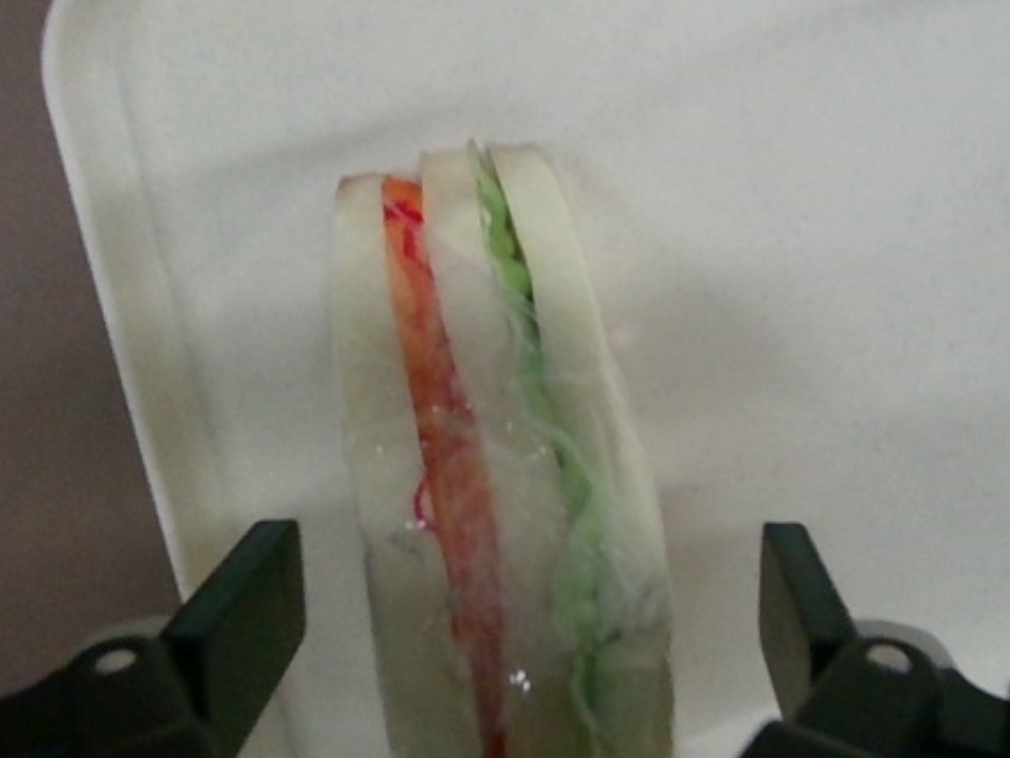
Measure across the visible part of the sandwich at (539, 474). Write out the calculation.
Real span ~ 4.8 cm
Endpoints: (356, 500), (645, 460)
Apparent span = sqrt((645 - 356)**2 + (500 - 460)**2) = 292 px
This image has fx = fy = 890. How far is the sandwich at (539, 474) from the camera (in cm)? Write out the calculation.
Depth = focal length * real span / apparent span = 890 * 4.8 / 292 = 14.6 cm
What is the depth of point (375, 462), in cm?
14.8
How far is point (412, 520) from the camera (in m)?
0.143
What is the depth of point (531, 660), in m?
0.136
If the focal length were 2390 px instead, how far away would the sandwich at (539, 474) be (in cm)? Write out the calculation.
Depth = focal length * real span / apparent span = 2390 * 4.8 / 292 = 39.3 cm
